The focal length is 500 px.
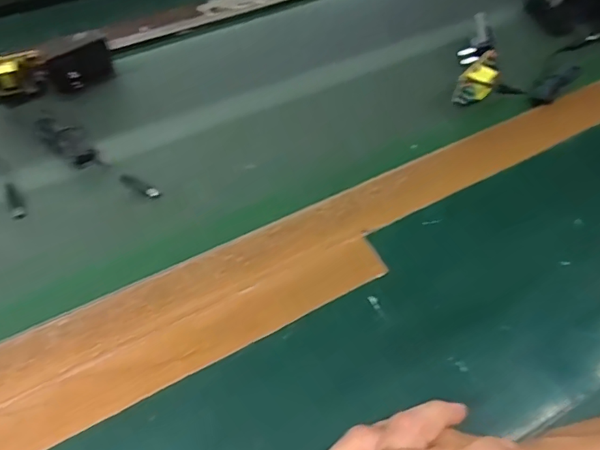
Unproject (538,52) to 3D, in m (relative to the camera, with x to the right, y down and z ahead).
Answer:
(0.277, -0.201, 0.582)

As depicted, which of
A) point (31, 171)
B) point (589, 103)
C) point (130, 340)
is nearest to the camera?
point (130, 340)

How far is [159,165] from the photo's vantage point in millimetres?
566

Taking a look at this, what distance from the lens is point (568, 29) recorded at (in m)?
0.57

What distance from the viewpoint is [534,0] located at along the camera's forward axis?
614 millimetres

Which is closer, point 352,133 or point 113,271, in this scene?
point 113,271

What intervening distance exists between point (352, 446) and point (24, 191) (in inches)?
14.11

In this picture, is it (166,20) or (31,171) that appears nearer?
(31,171)

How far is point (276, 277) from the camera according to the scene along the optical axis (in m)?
0.41

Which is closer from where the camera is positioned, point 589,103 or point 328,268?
point 328,268

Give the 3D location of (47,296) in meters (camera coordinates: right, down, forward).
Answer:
(-0.211, 0.060, 0.419)

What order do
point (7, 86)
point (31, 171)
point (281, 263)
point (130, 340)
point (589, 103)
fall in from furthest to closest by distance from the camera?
point (589, 103) → point (7, 86) → point (31, 171) → point (281, 263) → point (130, 340)

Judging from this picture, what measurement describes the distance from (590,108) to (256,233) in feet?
1.42

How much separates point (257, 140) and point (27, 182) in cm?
23.1

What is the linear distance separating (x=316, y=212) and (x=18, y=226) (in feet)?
0.85

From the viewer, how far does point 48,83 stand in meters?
0.53

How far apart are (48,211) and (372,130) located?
32.4 centimetres

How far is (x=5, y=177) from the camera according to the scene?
18.09 inches

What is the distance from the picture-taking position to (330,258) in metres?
0.42

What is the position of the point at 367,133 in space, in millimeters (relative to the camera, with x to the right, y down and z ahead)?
(72, -98, 534)

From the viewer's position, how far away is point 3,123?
49.4 cm

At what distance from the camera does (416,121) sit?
1.715 ft

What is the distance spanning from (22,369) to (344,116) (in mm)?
377
